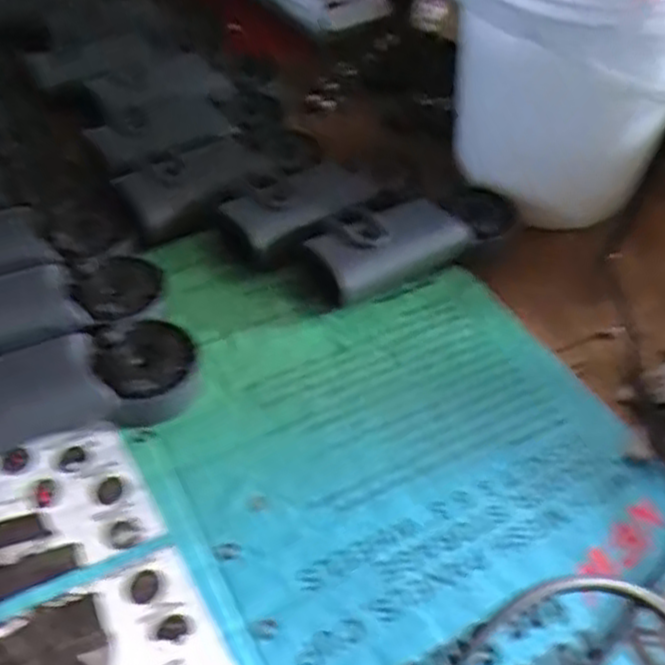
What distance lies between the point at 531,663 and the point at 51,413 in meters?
0.278

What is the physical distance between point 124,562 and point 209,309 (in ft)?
0.597

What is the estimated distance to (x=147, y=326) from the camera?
486mm

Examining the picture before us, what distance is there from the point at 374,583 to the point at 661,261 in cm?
33.7

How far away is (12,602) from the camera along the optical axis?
375mm

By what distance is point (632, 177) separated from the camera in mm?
574

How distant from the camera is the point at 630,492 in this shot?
421 mm

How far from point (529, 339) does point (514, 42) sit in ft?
0.628

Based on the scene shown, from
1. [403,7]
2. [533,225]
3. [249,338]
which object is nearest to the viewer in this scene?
[249,338]

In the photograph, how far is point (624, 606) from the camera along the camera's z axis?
36.9cm

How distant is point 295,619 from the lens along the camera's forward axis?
0.371 meters

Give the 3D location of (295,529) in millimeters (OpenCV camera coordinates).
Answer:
(-19, 102, 403)

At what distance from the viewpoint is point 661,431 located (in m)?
0.446

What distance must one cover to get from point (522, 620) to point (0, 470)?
0.284 m

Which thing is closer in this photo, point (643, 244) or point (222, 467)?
point (222, 467)

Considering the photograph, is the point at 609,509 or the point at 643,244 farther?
the point at 643,244

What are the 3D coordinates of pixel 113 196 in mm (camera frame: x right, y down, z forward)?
(-149, -92, 558)

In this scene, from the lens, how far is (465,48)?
0.564 metres

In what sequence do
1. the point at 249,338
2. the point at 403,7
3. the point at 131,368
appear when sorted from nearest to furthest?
the point at 131,368
the point at 249,338
the point at 403,7

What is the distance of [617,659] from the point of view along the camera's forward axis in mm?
351

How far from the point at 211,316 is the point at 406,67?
36.4 cm

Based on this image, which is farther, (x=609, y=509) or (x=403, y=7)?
(x=403, y=7)

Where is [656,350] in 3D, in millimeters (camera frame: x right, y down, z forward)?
(208, 11, 494)
